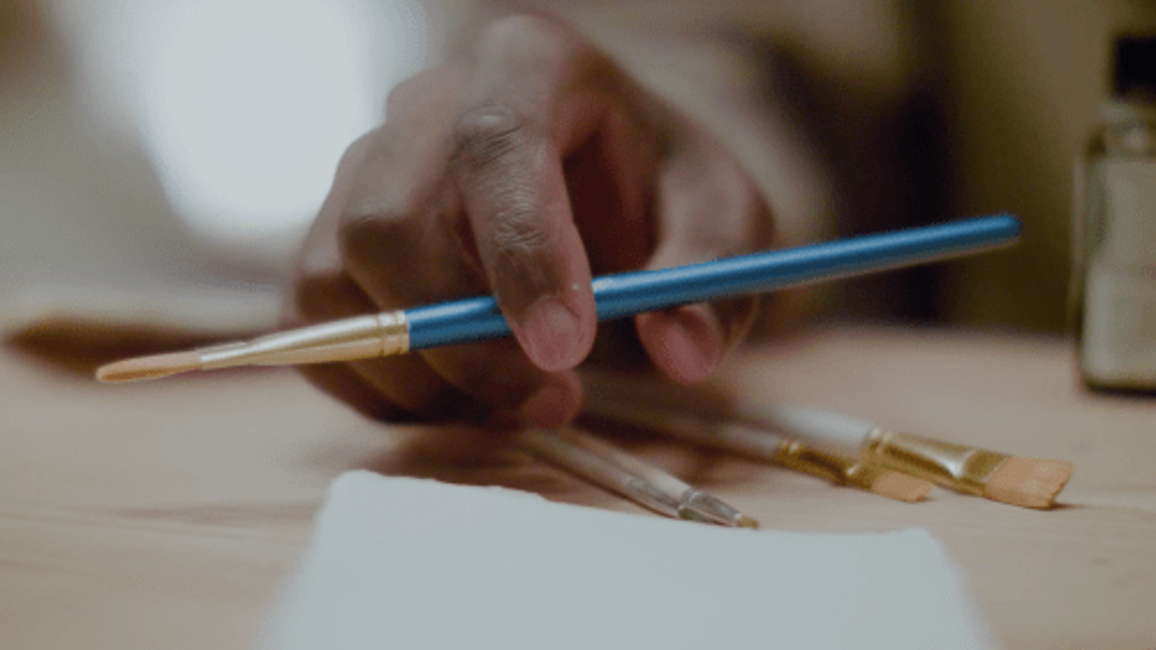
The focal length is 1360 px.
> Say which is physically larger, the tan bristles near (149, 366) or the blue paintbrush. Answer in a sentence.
Size-wise, of the blue paintbrush and the tan bristles near (149, 366), the bigger one is the blue paintbrush.
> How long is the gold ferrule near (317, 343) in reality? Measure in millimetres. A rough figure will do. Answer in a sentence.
A ruler laid along the gold ferrule near (317, 343) would read about 40 mm.
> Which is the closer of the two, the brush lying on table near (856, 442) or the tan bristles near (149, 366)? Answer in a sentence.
Between the tan bristles near (149, 366) and the brush lying on table near (856, 442), the nearer to the camera turns out to be the tan bristles.
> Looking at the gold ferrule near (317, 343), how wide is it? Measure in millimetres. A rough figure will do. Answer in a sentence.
To fit around the gold ferrule near (317, 343), the fingers should spread 7 mm.
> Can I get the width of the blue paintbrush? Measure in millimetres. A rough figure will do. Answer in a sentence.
To fit around the blue paintbrush, the fingers should spread 7 mm.
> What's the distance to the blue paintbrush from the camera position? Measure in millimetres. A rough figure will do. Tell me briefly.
The blue paintbrush sits 284 mm from the camera.
